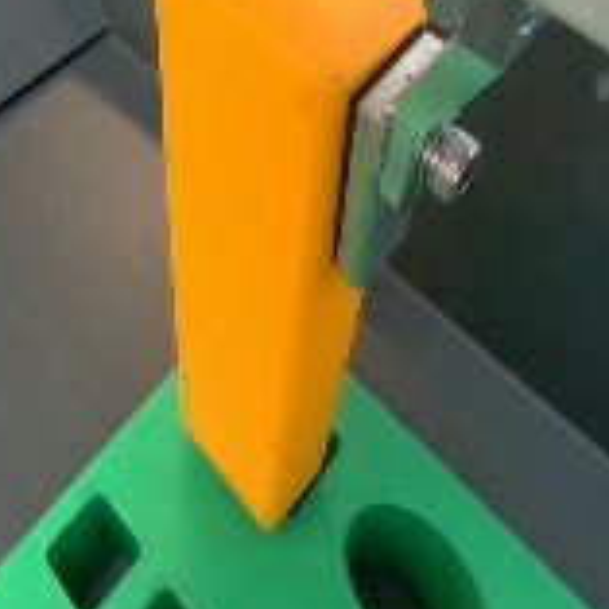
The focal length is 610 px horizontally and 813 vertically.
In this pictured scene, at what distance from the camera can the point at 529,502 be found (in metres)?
0.293

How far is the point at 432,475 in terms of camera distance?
0.240 m

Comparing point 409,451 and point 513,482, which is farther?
point 513,482

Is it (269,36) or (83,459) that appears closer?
(269,36)

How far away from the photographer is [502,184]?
293mm

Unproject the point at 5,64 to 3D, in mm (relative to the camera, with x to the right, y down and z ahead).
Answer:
(-205, -124, 394)

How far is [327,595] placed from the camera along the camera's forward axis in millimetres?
216

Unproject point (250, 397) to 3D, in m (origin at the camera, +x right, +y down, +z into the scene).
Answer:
(-0.016, 0.020, 0.175)

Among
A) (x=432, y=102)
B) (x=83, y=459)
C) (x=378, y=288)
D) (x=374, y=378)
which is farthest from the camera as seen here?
(x=378, y=288)

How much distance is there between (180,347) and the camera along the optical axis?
0.641 feet

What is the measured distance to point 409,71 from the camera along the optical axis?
0.110 m

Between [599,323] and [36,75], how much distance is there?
366 millimetres

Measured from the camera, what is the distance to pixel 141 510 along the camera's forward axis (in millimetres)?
225

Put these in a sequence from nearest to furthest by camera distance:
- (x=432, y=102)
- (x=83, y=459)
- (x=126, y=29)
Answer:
(x=432, y=102) < (x=83, y=459) < (x=126, y=29)

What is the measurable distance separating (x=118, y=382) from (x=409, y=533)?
0.507 ft

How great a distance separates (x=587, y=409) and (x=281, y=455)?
186mm

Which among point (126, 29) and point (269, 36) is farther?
point (126, 29)

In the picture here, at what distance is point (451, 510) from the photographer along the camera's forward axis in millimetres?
234

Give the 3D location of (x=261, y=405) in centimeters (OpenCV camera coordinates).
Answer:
(-1.2, 2.1, 17.2)

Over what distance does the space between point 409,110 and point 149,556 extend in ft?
0.541

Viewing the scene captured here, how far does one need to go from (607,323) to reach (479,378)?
2.49 inches

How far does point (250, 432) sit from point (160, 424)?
0.070 meters

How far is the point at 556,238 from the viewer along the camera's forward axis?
0.286m
